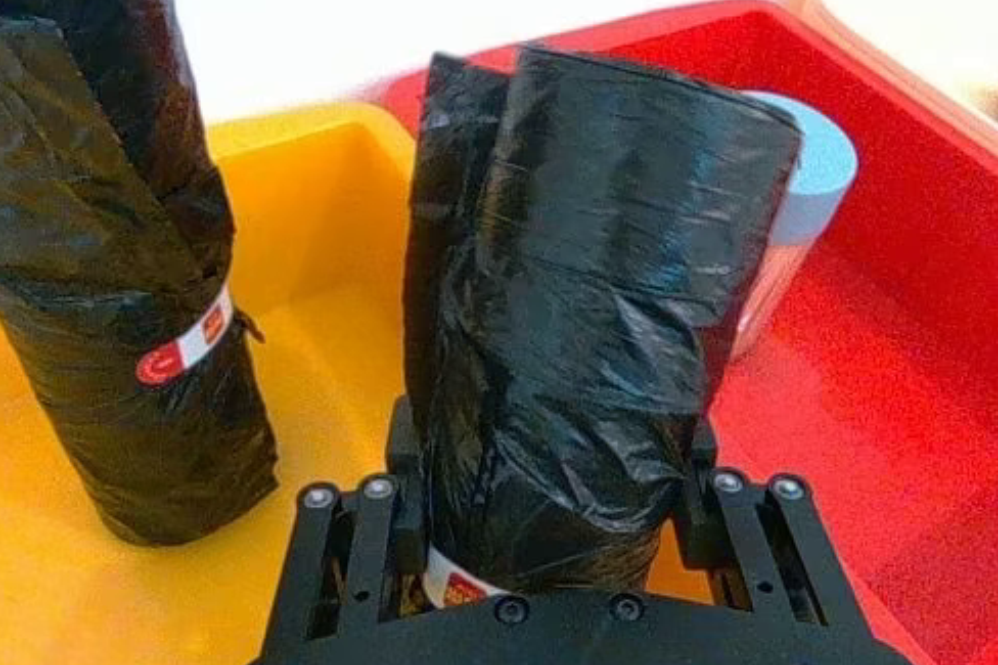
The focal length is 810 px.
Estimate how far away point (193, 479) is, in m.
0.20
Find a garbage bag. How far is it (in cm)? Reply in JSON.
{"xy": [39, 127], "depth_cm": 11.7}
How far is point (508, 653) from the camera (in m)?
0.11
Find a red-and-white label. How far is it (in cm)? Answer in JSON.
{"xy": [166, 363], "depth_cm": 16.3}
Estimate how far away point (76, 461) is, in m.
0.19
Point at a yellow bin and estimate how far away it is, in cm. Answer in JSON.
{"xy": [58, 661], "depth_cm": 19.9}
